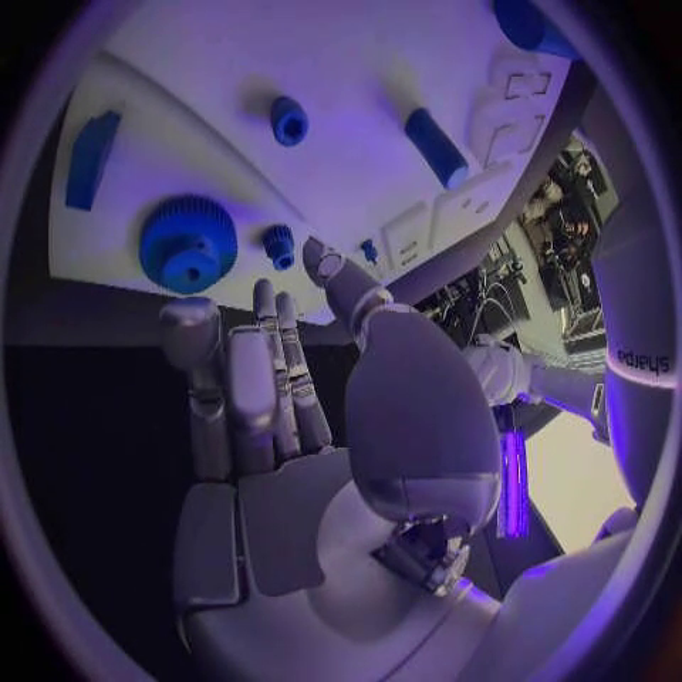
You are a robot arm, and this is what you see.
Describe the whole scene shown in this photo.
A grey robotic hand reaches toward a pale work surface holding several blue parts of different shapes. The view is round and wide-angled, with a purple tint. Parts of a robot, a glowing purple light and some cluttered equipment show on the right.

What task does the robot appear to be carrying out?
Handling or assembling mechanical parts

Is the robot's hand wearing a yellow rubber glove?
No, the hand is bare, with grey mechanical fingers.

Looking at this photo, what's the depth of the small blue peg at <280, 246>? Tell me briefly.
About 12.2 cm from the camera.

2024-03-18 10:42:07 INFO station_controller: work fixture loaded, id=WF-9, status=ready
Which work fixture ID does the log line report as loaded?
WF-9

